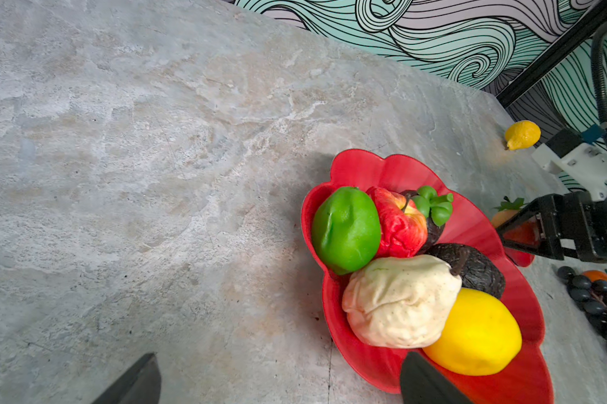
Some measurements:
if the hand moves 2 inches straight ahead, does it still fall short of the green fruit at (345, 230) yes
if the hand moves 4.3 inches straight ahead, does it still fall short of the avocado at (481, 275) yes
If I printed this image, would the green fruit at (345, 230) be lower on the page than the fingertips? No.
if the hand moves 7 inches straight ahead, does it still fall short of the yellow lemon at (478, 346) no
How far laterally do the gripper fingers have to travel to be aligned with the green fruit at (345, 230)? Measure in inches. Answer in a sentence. I need to move sideways to line up with the green fruit at (345, 230), and the move is 2.0 inches to the right.
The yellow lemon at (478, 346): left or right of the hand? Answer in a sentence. To bring the tool in line with the yellow lemon at (478, 346), nudge it right.
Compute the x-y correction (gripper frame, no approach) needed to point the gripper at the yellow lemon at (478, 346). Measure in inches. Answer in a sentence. It's 6.1 inches to the right and 4.0 inches down in the gripper's frame.
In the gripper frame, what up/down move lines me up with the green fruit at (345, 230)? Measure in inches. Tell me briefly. You'd move 0.9 inches down.
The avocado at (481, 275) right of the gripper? yes
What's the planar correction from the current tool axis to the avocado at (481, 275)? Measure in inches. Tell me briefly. You'd move 7.5 inches to the right and 3.3 inches down.
